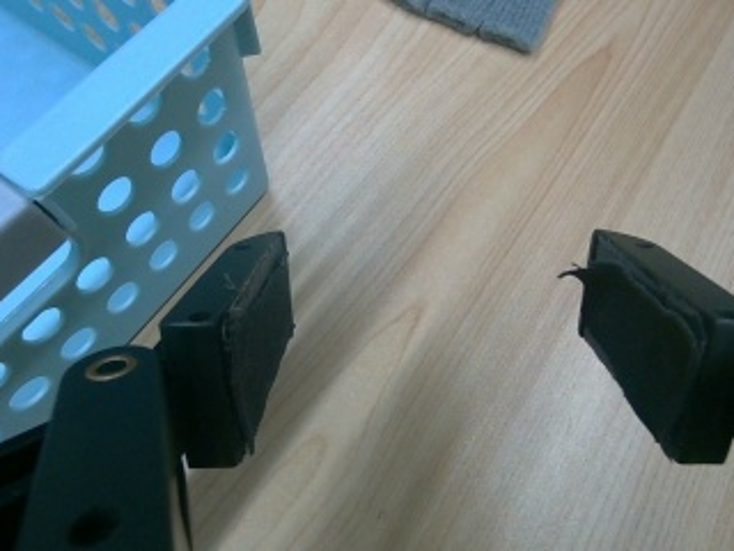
1. Of pixel [331, 58] and pixel [370, 228], is the latter farther from the camera? Answer yes or no.
No.
2. Of pixel [668, 423] and pixel [216, 129], is the latter farther from the camera? Answer yes or no.
Yes.
3. Of pixel [434, 127] and pixel [230, 148], is the latter farther from the camera? Answer yes or no.
No.
4. the depth at pixel [10, 177]?
78 millimetres.
5. Pixel [434, 127] and pixel [668, 423]: distance?
138 millimetres.
